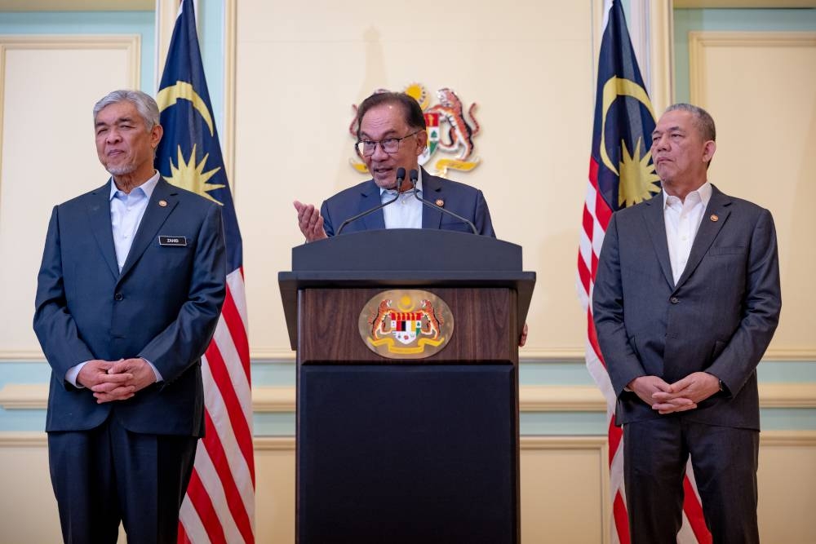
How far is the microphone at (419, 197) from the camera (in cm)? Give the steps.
Edge pixels: (410, 171), (477, 234)
Real span across the line of sight ≈ 24.1 cm
Span in the image = sqrt((477 - 410)^2 + (234 - 171)^2) = 92 px
Focal length ≈ 890 px
Distance = focal length * real span / span in the image = 890 * 24.1 / 92 = 233.1 cm
